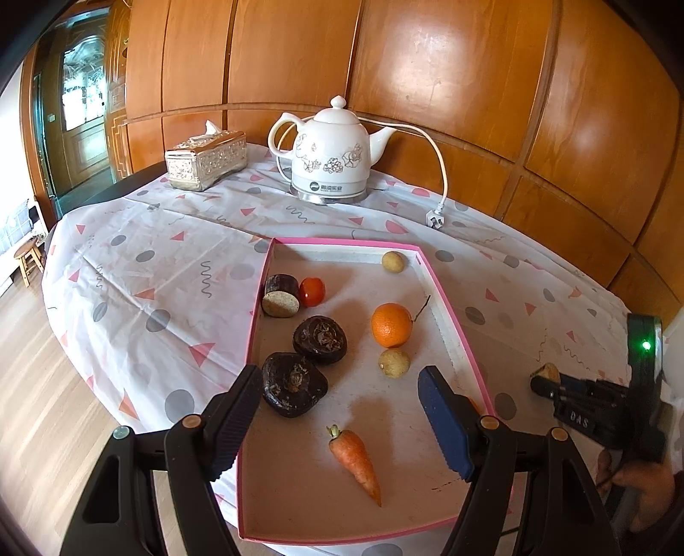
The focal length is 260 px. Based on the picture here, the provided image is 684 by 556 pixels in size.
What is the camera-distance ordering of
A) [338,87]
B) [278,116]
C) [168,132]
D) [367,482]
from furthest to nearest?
[168,132] > [278,116] > [338,87] > [367,482]

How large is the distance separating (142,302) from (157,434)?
9.33 inches

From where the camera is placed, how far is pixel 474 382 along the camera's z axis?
19.4 cm

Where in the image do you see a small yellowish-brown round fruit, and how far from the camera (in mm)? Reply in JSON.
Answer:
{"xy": [394, 362], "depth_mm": 201}

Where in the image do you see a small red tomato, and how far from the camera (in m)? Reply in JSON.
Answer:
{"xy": [312, 292], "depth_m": 0.248}

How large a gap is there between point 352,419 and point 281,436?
0.056m

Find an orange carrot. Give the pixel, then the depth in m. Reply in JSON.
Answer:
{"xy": [356, 462], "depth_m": 0.147}

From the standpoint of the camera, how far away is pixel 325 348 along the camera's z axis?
20.4 cm

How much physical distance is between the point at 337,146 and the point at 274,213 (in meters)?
0.150

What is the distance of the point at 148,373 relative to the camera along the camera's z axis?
0.183 meters

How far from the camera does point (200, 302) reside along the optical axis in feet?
0.821

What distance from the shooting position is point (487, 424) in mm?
70

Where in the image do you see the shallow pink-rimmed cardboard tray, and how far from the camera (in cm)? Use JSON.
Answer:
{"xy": [456, 330], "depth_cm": 23.0}

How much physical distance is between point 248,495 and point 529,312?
0.406 meters

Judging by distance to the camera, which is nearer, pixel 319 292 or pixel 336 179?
pixel 319 292

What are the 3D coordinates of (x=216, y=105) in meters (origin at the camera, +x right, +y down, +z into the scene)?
(-0.359, -0.557, 0.549)

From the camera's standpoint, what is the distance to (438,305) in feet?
0.870

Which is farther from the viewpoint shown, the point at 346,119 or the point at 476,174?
the point at 476,174

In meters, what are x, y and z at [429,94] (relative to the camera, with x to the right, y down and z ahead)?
(0.174, -0.394, 0.374)

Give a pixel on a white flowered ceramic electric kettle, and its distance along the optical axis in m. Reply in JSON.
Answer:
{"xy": [331, 154], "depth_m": 0.383}

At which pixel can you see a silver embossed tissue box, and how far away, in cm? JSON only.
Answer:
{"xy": [207, 160], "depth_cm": 43.0}

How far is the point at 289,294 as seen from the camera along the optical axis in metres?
0.229

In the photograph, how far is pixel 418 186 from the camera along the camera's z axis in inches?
19.84
